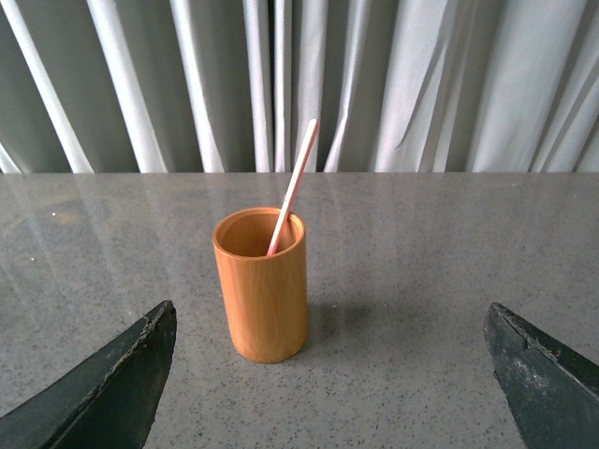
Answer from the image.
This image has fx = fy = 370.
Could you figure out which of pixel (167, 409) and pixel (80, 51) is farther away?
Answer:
pixel (80, 51)
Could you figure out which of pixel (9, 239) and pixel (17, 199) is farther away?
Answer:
pixel (17, 199)
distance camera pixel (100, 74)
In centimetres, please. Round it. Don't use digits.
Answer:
sixty-six centimetres
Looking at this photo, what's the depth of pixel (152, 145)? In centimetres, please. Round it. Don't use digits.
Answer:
sixty-nine centimetres
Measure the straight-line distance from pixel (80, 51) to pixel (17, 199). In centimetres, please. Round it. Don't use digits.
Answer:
twenty-eight centimetres
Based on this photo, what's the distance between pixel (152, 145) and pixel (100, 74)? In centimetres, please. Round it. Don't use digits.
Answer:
fifteen centimetres
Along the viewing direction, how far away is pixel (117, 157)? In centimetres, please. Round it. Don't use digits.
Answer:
seventy-five centimetres
